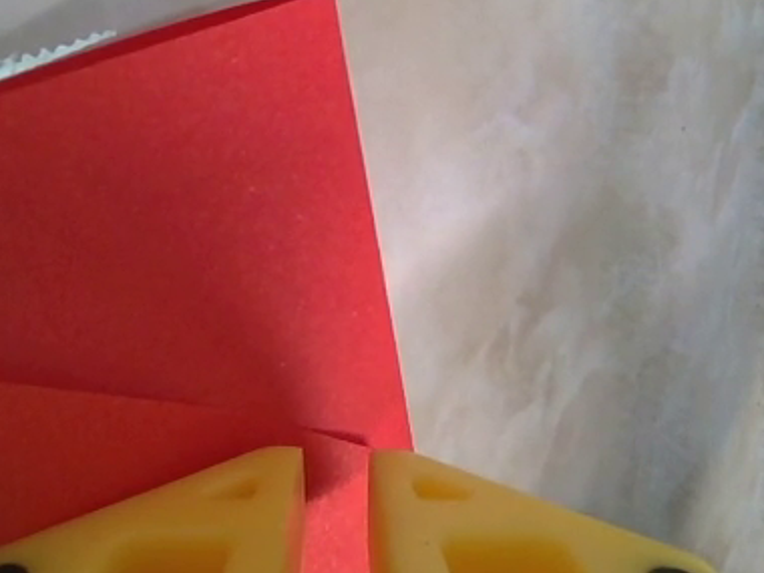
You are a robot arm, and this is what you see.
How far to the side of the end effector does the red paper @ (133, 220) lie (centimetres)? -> 2.0 cm left
